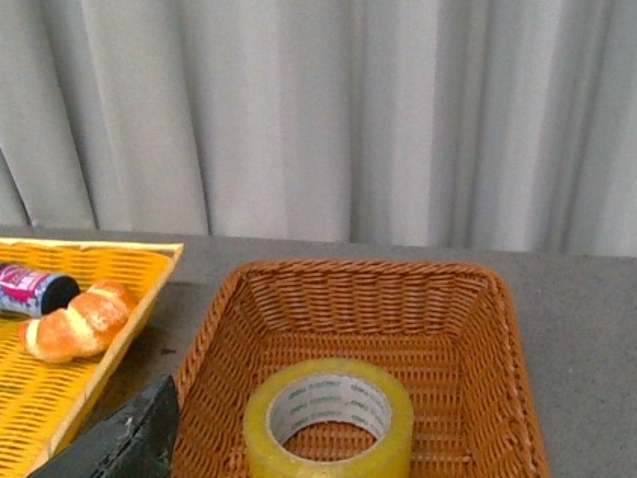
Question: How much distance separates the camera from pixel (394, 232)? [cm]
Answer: About 72.0 centimeters from the camera.

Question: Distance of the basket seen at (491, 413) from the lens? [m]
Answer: I'd estimate 0.412 meters.

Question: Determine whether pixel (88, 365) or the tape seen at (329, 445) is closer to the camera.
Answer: The tape seen at (329, 445), I think.

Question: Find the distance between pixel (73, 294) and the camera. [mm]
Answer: Around 583 millimeters.

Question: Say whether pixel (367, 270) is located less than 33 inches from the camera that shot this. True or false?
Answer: true

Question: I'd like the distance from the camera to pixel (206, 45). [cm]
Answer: Roughly 64.5 centimeters from the viewpoint.

